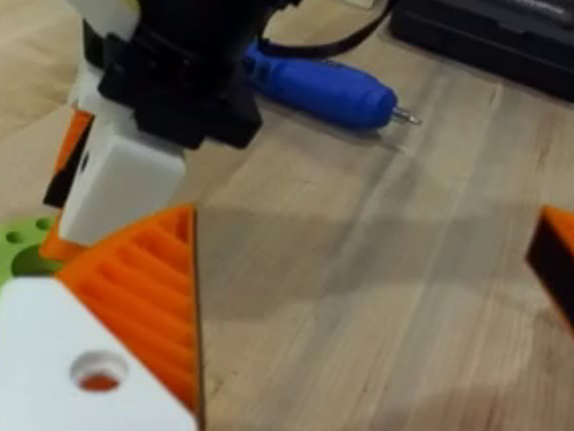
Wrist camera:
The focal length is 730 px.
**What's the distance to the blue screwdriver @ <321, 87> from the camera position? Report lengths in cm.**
60.5 centimetres

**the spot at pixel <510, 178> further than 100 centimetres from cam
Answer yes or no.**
no

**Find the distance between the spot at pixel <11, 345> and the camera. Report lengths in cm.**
11.0 centimetres

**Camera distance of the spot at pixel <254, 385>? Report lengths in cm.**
37.6 centimetres

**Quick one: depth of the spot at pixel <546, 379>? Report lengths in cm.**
44.1 centimetres

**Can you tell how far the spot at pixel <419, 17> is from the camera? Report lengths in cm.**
79.4 centimetres

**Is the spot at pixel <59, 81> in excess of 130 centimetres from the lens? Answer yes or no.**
no

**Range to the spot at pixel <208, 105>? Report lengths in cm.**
28.0 centimetres

